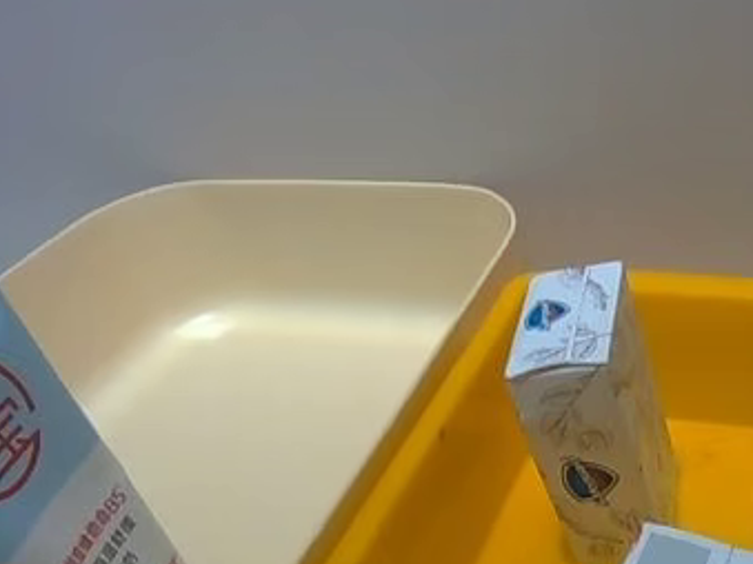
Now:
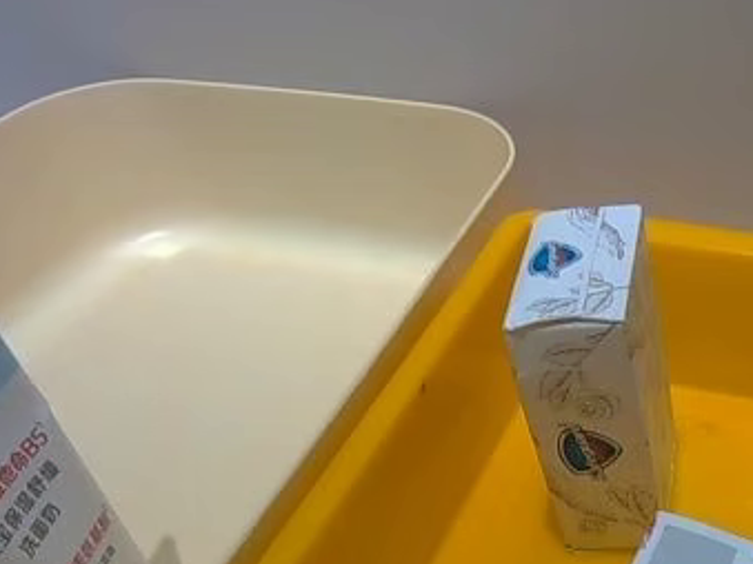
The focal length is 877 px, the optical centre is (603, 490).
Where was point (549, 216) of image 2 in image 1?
[543, 277]
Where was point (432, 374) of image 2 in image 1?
[449, 422]
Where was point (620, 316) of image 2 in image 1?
[604, 359]
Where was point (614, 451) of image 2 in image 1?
[612, 479]
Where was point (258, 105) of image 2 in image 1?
[287, 195]
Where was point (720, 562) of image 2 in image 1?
[697, 562]
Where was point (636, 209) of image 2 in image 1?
[617, 266]
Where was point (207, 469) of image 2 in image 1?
[257, 522]
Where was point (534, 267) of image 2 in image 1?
[529, 323]
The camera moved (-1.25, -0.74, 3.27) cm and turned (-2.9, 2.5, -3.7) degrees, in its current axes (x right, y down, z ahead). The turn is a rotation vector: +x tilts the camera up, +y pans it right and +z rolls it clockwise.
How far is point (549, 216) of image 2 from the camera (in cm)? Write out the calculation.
In image 1: (543, 277)
Lens distortion: small
Corrected for the turn = (543, 277) rotated by (2.9, -2.5, 3.7) degrees = (519, 224)
Parallax in x = 519 - 549 = -30 px
Pixels from centre = 519 - 603 = -84 px
Depth = (focal length × move right - pixels from centre × move ahead) / parallax = (877 × (-1.25) - (-84) × 3.27) / (-30) = (-1096.25 - (-274.68)) / (-30) = -821.57 / (-30) = 27.4 cm
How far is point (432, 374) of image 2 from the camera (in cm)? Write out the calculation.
In image 1: (449, 422)
Lens distortion: small
Corrected for the turn = (449, 422) rotated by (2.9, -2.5, 3.7) degrees = (415, 365)
Parallax in x = 415 - 432 = -17 px
Pixels from centre = 415 - 603 = -188 px
Depth = (focal length × move right - pixels from centre × move ahead) / parallax = (877 × (-1.25) - (-188) × 3.27) / (-17) = (-1096.25 - (-614.76)) / (-17) = -481.49 / (-17) = 28.3 cm
